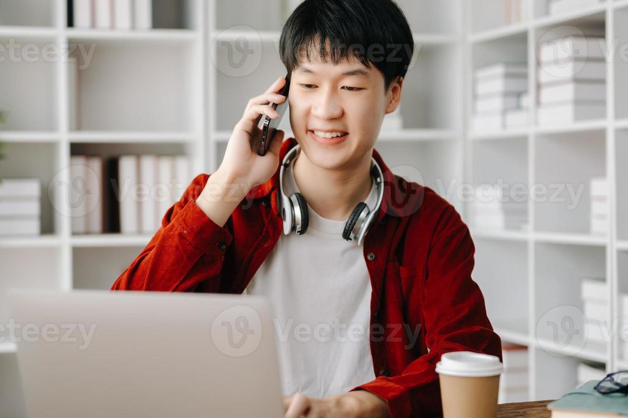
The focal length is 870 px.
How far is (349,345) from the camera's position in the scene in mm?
1788

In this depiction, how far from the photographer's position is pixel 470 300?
62.9 inches

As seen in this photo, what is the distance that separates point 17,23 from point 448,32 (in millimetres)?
1793

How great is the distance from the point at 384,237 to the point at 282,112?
327mm

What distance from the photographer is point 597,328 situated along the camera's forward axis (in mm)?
3086

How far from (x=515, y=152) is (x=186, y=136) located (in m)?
1.40

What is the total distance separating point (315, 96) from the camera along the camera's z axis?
1.75m

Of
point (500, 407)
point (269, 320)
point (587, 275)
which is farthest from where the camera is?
point (587, 275)

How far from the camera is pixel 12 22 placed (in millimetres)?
3458

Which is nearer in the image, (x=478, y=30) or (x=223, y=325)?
(x=223, y=325)

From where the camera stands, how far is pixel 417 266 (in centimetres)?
173

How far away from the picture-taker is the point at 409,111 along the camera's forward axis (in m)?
3.98

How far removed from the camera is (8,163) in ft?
11.2

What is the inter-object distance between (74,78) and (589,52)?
191 centimetres

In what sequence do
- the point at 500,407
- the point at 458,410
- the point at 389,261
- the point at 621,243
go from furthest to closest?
1. the point at 621,243
2. the point at 389,261
3. the point at 500,407
4. the point at 458,410

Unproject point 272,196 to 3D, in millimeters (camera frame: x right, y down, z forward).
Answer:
(-86, -25, 1807)

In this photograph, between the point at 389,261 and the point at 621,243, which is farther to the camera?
the point at 621,243

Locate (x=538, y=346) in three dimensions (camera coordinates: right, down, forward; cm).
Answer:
(84, 51, 331)

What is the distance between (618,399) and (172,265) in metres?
0.82

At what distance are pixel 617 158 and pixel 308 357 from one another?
5.04 ft

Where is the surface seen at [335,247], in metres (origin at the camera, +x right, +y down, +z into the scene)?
(0.05, 0.08, 1.83)

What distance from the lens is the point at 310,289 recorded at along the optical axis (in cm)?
182

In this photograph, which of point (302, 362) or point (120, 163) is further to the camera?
point (120, 163)
